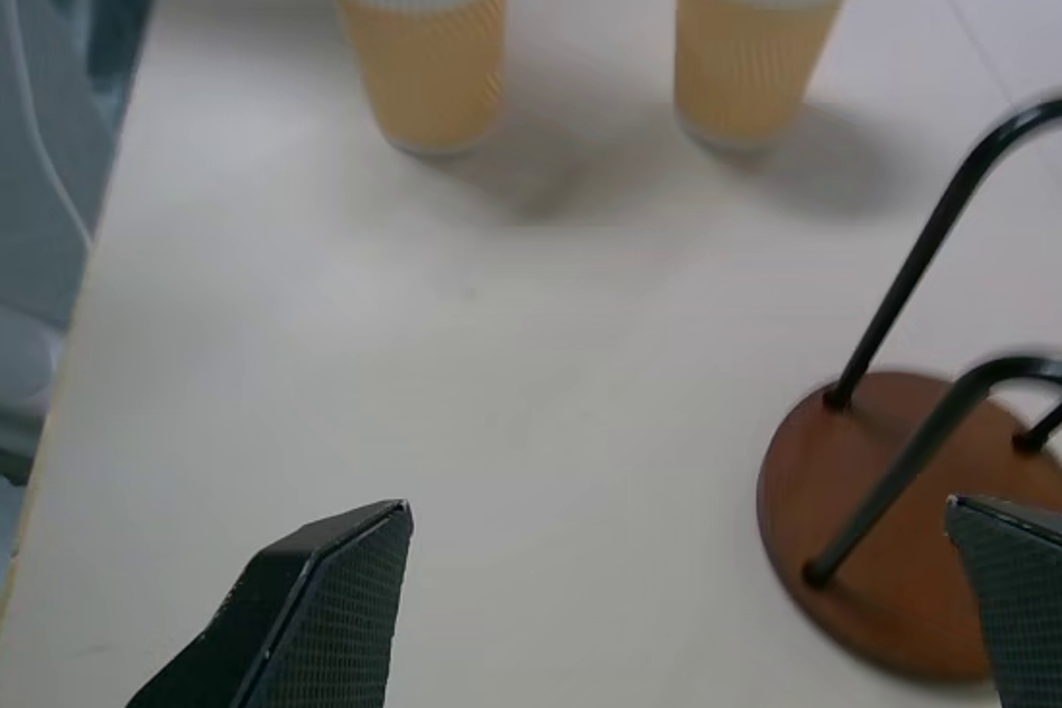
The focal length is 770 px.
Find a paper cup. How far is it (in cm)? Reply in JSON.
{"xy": [424, 35], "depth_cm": 26.7}
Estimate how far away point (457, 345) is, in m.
0.27
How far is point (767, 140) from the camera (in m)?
0.33
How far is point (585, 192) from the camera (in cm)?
31.0
